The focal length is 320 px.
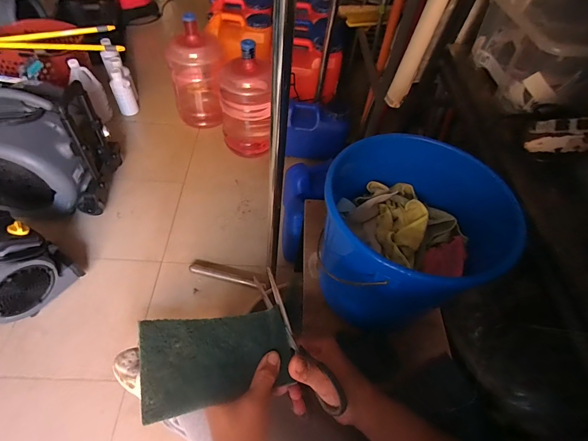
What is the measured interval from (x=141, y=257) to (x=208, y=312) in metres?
0.330

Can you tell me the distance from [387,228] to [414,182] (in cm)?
12.0

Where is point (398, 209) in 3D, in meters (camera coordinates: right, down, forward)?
(0.196, -0.020, 0.616)

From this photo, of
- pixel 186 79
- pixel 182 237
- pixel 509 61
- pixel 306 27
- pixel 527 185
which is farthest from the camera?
pixel 306 27

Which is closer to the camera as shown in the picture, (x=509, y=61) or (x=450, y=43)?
(x=509, y=61)

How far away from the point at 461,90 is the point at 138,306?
1.117m

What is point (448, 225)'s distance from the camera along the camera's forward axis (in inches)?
24.27

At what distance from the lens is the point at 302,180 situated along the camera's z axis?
1.176 m

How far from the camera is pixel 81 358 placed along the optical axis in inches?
37.51

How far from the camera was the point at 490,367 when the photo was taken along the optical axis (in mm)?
677

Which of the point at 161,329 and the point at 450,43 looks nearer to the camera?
the point at 161,329

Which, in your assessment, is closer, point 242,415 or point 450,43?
point 242,415

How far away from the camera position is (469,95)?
27.33 inches

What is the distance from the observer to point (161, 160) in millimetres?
1484

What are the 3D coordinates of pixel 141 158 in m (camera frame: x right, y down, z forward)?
(-0.709, -0.288, 1.472)

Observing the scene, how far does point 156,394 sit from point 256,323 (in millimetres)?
109

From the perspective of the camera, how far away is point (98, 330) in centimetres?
100.7

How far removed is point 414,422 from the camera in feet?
1.098

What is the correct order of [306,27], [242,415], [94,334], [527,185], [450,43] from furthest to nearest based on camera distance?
[306,27] > [94,334] > [450,43] > [527,185] > [242,415]

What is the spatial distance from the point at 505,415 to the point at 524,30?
74.0cm

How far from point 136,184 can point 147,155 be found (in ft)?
0.582

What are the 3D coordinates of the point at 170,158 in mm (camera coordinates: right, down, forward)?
(-581, -292, 1499)

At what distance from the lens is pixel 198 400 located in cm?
28.6
